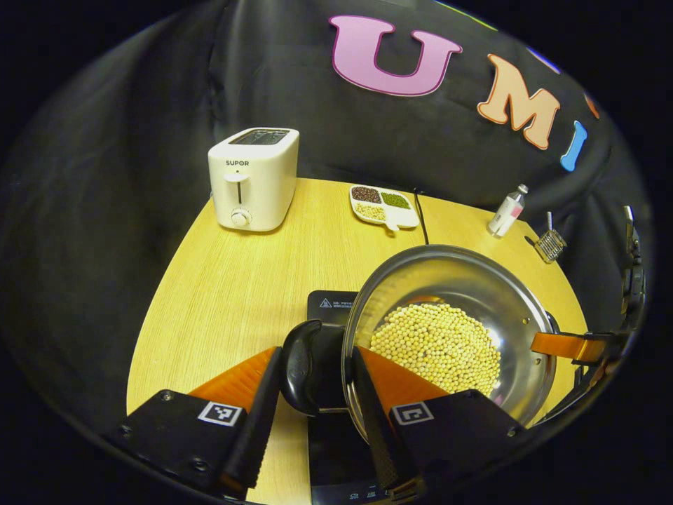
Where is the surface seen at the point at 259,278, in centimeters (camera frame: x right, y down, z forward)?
(-10.9, 4.3, 30.5)

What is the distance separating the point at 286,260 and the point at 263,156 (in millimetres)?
180

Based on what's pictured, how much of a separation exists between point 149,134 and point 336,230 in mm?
406

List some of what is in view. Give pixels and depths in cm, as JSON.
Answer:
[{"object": "pot", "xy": [465, 309], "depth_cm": 22.2}, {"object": "toaster", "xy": [254, 179], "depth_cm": 28.3}, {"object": "divided dish", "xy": [383, 205], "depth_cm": 48.9}, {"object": "black cooktop", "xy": [329, 304], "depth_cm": 24.0}]

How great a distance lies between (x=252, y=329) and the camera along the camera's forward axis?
0.810 ft

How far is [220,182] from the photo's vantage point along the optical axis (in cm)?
28.3

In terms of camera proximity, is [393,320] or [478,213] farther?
[478,213]

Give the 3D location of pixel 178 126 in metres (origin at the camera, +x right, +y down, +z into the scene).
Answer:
(-0.307, -0.292, 0.295)

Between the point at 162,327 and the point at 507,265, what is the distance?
0.71 m

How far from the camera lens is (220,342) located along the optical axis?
223 millimetres

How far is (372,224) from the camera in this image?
0.46 metres

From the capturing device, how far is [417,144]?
511 millimetres

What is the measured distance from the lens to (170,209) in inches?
14.56

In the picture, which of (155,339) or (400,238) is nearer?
(155,339)

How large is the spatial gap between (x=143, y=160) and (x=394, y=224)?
1.624 ft

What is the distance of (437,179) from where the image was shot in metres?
0.59

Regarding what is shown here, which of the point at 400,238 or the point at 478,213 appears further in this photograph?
the point at 478,213

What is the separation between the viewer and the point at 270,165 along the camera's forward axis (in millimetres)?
277
